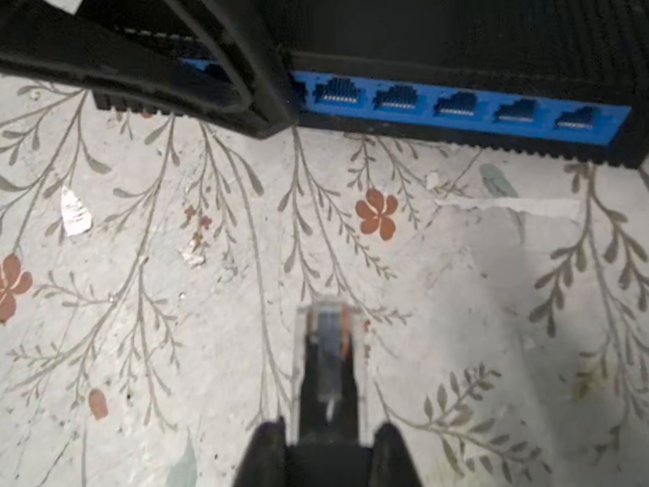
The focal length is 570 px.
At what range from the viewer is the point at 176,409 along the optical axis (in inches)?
7.17

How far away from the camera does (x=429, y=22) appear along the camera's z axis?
0.429ft

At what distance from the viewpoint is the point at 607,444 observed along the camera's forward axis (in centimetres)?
16.5

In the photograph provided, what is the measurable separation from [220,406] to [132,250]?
0.174 feet

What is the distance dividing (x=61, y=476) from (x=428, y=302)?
0.118 meters

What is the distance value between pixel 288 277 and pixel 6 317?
92mm

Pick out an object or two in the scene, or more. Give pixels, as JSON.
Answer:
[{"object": "clear plug", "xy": [327, 355]}]

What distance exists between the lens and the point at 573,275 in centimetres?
16.9

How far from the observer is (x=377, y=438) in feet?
0.311

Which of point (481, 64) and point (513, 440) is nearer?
point (481, 64)

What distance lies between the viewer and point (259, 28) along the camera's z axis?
0.112m

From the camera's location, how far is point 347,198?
0.181 meters

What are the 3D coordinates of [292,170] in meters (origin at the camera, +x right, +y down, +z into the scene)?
(-0.011, -0.023, 0.184)

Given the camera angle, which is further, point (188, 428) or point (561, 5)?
point (188, 428)

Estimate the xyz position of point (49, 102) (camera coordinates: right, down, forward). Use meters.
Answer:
(-0.097, -0.048, 0.198)

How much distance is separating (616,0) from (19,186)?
0.192 m

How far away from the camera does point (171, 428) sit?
182mm

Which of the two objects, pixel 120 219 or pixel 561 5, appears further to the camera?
pixel 120 219
